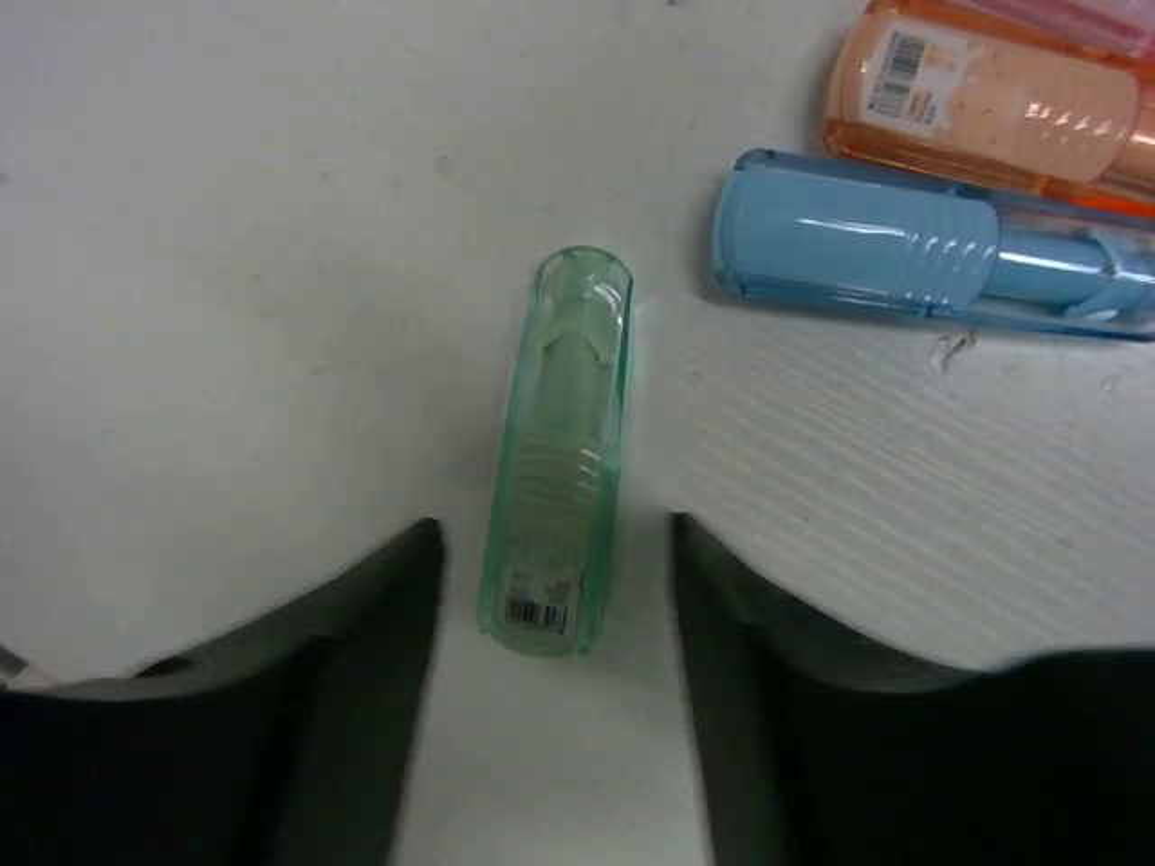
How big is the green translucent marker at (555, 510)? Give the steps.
Physical size ≈ 8.4 cm
Edges: (535, 654), (592, 248)
Size in pixels = √((592 − 535)² + (654 − 248)²) = 410 px
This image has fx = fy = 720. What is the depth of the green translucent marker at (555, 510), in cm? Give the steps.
Distance from the camera = focal length × physical size / size in pixels = 720 × 8.4 / 410 = 14.8 cm
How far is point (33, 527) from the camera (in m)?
0.186
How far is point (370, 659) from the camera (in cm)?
10.1
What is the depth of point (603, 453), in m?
0.144
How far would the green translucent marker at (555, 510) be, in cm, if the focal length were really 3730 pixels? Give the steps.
Distance from the camera = focal length × physical size / size in pixels = 3730 × 8.4 / 410 = 76.4 cm
